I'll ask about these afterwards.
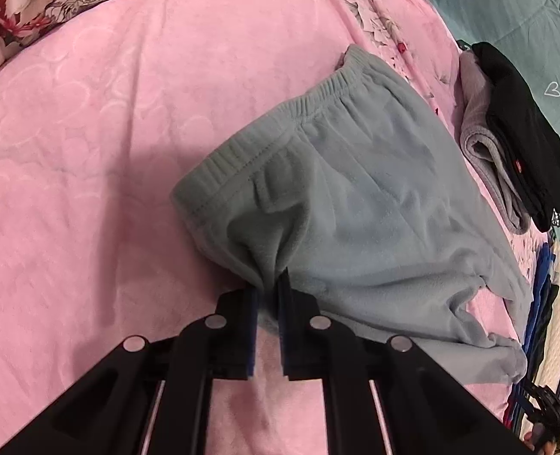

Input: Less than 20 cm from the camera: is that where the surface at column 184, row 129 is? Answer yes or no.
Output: Yes
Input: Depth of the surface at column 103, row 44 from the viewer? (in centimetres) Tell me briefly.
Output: It's 10.6 cm away.
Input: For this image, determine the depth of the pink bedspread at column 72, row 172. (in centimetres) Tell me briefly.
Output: Around 9.5 cm.
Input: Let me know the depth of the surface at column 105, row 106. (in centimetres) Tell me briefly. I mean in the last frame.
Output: Close to 10.6 cm.
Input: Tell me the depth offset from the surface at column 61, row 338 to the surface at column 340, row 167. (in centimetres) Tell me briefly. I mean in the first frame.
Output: The surface at column 340, row 167 sits 8.2 cm further back.
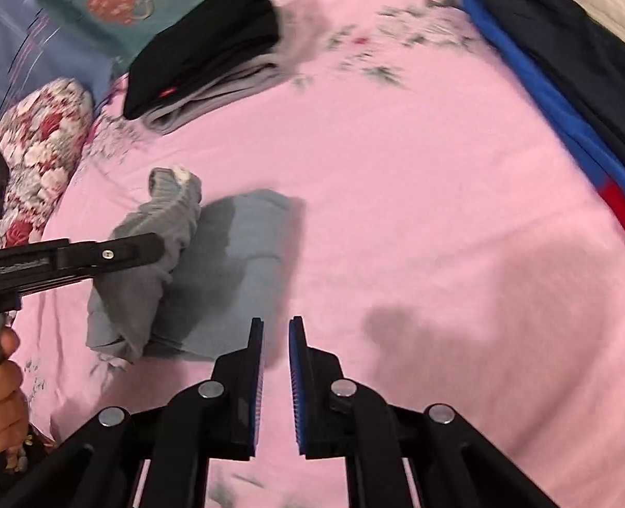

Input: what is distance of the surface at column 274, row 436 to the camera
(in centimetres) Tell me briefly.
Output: That's 17.0 cm.
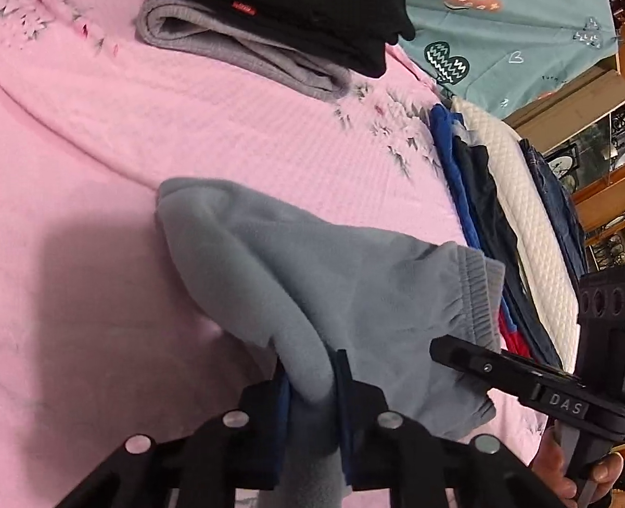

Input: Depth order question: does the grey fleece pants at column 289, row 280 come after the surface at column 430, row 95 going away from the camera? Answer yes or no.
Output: No
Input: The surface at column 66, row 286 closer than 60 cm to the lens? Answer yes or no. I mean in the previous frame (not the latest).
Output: Yes
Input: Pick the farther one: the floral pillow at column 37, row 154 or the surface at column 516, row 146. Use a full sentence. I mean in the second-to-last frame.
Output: The floral pillow at column 37, row 154 is the more distant one.
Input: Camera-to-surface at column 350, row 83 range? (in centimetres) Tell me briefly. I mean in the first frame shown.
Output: 17.1 cm from the camera.
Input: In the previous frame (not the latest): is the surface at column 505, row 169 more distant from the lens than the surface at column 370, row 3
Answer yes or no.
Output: No
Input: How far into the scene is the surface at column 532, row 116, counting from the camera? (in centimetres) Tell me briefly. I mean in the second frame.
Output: The depth is 22.5 cm.
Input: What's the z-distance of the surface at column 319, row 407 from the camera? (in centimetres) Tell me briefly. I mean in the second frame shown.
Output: 7.9 cm from the camera.
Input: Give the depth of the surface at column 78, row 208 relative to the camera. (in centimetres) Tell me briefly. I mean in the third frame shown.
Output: Roughly 14.3 cm.
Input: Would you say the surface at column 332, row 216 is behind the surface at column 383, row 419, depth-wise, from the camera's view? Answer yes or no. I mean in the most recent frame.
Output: Yes
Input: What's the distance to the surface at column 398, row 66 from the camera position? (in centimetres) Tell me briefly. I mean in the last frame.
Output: The surface at column 398, row 66 sits about 55.4 cm away.
